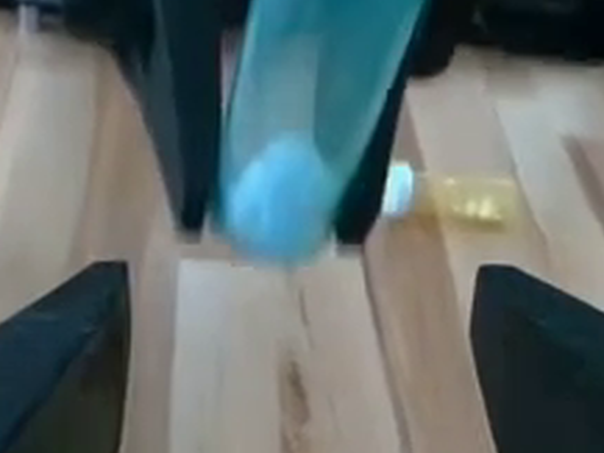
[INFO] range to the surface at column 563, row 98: 560 millimeters.
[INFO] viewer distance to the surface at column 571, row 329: 90 millimeters.
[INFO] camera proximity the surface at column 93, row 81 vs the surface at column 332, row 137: The surface at column 332, row 137.
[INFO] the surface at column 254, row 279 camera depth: 418 millimeters.
